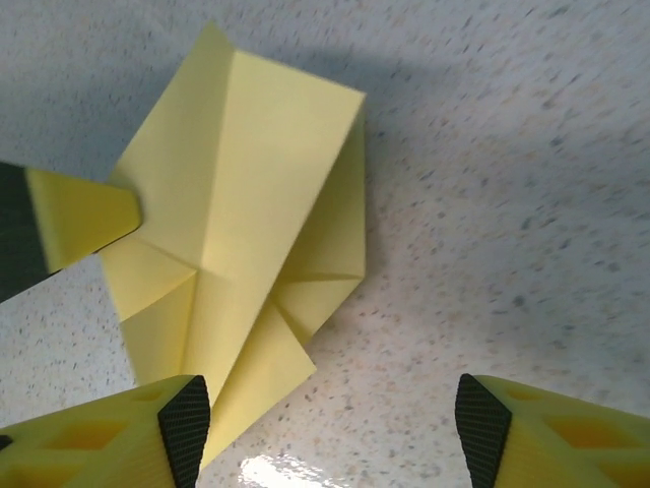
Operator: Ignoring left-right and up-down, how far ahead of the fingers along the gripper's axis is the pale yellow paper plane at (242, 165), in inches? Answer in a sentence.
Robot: Looking down the gripper's axis, the fingertips are behind the pale yellow paper plane at (242, 165) by 3.6 in.
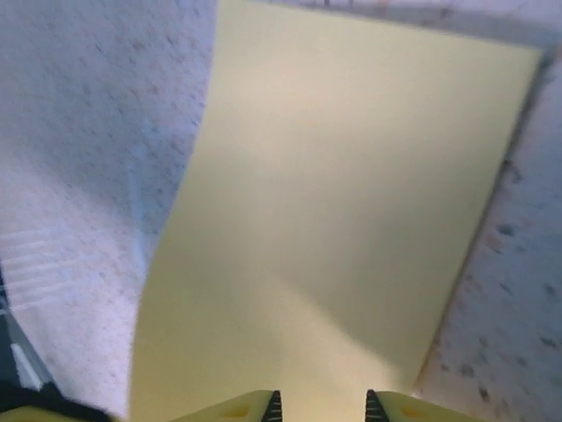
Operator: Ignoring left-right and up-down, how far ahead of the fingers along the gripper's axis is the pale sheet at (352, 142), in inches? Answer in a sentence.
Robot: Looking down the gripper's axis, the fingertips are behind the pale sheet at (352, 142) by 1.2 in.
